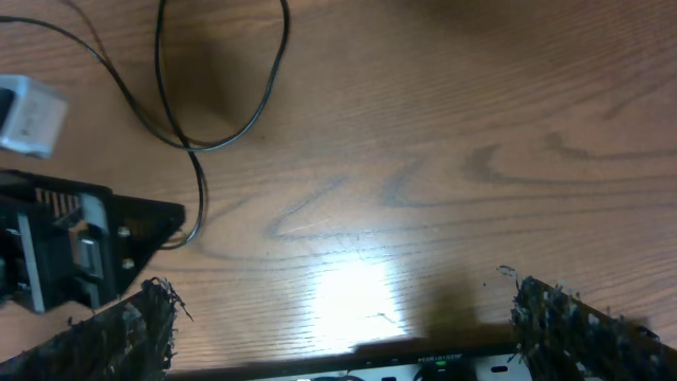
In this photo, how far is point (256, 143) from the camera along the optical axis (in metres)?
0.39

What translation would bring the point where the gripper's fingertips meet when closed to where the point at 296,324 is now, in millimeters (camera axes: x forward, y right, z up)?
(305, -45, -123)

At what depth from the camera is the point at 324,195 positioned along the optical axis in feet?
1.25

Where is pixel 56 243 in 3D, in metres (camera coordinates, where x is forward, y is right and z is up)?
(0.193, -0.158, -0.031)

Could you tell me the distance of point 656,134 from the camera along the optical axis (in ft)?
1.05

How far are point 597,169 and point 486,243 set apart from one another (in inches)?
4.97

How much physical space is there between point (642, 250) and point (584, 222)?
0.06 meters

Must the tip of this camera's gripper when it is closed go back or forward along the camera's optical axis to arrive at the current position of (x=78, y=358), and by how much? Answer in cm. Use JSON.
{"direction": "back", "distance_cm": 3.3}

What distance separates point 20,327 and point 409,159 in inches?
22.42

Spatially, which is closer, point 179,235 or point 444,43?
point 444,43

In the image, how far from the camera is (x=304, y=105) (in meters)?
0.38

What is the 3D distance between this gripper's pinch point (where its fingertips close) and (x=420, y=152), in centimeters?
28.7

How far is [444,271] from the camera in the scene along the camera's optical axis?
0.36 m

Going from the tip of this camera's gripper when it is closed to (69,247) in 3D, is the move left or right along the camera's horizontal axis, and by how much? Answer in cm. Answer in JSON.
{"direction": "left", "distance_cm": 15.6}

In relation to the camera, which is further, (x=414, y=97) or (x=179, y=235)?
(x=179, y=235)

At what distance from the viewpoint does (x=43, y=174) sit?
0.44 meters

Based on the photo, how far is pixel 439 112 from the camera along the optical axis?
0.35m

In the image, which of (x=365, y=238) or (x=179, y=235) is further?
(x=179, y=235)

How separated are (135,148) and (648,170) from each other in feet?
1.80

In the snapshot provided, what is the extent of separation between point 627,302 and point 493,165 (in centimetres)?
18.7

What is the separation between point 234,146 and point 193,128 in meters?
0.06

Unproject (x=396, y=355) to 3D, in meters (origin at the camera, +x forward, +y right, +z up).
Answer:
(0.381, 0.068, -0.185)

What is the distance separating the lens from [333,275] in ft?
1.27

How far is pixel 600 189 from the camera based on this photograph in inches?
13.04

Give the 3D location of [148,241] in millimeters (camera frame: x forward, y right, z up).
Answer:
(237, -130, -37)
